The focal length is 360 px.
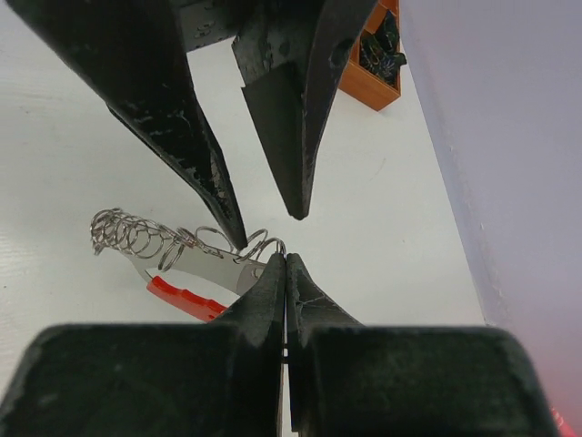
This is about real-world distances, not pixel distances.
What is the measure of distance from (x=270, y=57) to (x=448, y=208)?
0.578m

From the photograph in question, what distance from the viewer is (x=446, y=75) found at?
644mm

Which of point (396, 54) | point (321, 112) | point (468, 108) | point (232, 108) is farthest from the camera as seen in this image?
point (468, 108)

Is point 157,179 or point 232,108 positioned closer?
point 157,179

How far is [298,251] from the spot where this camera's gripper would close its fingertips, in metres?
0.266

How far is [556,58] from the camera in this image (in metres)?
0.506

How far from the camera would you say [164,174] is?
35.0 cm

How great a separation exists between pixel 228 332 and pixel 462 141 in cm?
68.6

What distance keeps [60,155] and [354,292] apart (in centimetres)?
34.5

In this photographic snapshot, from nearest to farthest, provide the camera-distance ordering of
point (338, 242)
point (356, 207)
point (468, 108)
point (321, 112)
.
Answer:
point (321, 112) < point (338, 242) < point (356, 207) < point (468, 108)

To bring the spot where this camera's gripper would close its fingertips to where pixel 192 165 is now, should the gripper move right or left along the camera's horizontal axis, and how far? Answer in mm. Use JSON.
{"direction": "left", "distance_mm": 26}

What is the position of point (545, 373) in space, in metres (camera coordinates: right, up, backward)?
(0.393, -0.238, -0.542)

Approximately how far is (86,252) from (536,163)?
60.5 centimetres

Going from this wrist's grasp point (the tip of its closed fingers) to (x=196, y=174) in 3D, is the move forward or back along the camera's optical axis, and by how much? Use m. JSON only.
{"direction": "back", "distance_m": 0.047}

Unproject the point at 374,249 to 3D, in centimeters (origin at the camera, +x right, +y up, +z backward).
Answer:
(11.4, -4.1, -48.6)

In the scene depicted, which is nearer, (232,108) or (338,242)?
(232,108)

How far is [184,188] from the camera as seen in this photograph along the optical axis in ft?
1.173

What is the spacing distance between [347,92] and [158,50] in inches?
20.39

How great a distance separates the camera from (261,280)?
10.9 cm

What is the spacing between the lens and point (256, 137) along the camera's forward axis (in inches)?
16.78

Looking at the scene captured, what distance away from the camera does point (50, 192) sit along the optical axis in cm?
29.2

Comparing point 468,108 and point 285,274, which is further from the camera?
point 468,108

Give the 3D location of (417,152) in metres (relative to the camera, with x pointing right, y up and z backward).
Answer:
(0.219, 0.116, -0.610)

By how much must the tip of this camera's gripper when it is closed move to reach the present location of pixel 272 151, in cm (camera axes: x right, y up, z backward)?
(-0.6, 4.5, 0.3)

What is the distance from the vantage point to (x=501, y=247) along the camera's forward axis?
58.3cm

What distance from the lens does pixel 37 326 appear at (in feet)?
0.866

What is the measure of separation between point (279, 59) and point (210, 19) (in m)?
0.026
